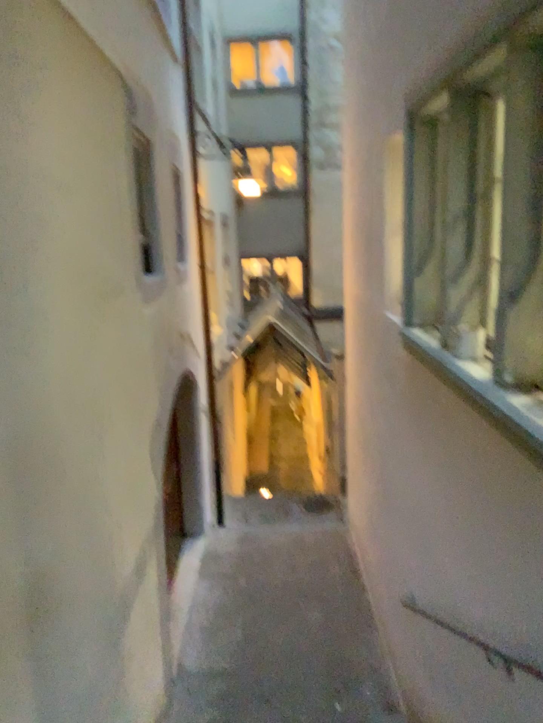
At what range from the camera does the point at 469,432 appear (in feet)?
7.89

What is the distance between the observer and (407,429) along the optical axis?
139 inches

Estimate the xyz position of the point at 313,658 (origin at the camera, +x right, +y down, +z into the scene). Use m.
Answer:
(0.35, 2.43, 4.74)

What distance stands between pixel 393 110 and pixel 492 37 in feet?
5.22

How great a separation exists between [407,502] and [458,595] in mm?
980

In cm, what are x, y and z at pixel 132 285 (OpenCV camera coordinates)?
(-85, -43, 370)

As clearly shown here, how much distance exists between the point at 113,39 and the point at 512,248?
2.43 m

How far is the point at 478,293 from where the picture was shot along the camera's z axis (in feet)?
7.86

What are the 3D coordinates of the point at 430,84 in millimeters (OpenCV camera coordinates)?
(772, -1302, 2877)

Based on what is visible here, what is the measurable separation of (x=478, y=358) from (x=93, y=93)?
86.4 inches

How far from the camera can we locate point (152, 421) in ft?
13.9

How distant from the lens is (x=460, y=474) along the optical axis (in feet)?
8.32

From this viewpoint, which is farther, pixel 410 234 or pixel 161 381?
pixel 161 381

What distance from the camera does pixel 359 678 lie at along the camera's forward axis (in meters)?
4.46

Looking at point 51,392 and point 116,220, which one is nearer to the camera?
point 51,392

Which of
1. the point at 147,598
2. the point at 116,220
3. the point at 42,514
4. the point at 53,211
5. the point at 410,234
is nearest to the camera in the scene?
the point at 42,514

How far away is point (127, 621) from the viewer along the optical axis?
3.32 m

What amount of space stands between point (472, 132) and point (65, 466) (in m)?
2.19

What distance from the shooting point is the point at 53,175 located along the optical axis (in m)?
2.28

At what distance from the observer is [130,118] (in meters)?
3.88

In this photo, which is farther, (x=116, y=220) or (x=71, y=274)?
(x=116, y=220)

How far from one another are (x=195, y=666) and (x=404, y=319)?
3149 millimetres

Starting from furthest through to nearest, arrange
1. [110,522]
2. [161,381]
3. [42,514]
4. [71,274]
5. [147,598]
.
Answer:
[161,381]
[147,598]
[110,522]
[71,274]
[42,514]
